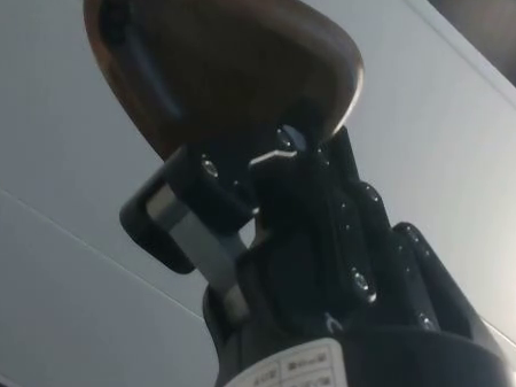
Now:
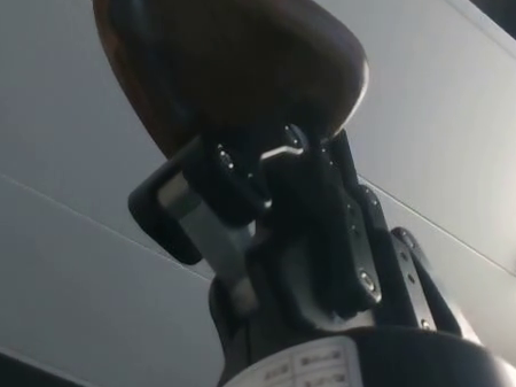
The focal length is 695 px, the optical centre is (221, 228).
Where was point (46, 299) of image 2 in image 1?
[63, 338]
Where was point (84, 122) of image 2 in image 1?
[121, 169]
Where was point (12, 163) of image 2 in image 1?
[46, 202]
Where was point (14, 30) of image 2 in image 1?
[64, 75]
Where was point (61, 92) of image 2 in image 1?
[102, 138]
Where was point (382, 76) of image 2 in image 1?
[419, 150]
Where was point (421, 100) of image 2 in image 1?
[456, 177]
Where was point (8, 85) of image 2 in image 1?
[52, 127]
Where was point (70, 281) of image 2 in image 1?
[89, 323]
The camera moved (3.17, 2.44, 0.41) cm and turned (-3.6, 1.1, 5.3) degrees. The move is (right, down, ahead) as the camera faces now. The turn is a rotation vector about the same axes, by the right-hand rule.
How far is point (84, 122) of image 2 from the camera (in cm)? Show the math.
Same point in image 1: (121, 169)
Lens distortion: small
Corrected for the turn = (121, 169) rotated by (3.6, -1.1, -5.3) degrees = (100, 135)
Parallax in x = 100 - 84 = 16 px
Pixels from centre = 100 - 221 = -121 px
Depth = (focal length * move right - pixels from centre * move ahead) / parallax = (695 * 3.17 - (-121) * 0.41) / 16 = (2203.15 - (-49.61)) / 16 = 2252.76 / 16 = 140.8 cm
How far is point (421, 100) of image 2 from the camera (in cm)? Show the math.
Same point in image 1: (456, 177)
Lens distortion: small
Corrected for the turn = (456, 177) rotated by (3.6, -1.1, -5.3) degrees = (435, 112)
Parallax in x = 435 - 421 = 14 px
Pixels from centre = 435 - 221 = 214 px
Depth = (focal length * move right - pixels from centre * move ahead) / parallax = (695 * 3.17 - 214 * 0.41) / 14 = (2203.15 - 87.74) / 14 = 2115.41 / 14 = 151.1 cm
